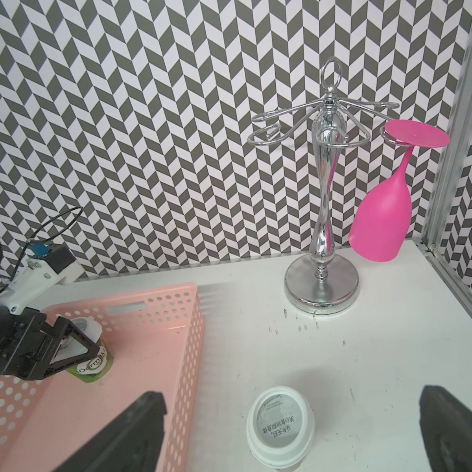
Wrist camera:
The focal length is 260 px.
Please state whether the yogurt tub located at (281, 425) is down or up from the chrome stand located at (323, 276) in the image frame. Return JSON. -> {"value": "down"}
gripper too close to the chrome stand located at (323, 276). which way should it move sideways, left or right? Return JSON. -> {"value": "left"}
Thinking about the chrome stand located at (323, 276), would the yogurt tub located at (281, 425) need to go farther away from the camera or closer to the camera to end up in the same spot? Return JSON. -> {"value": "farther"}
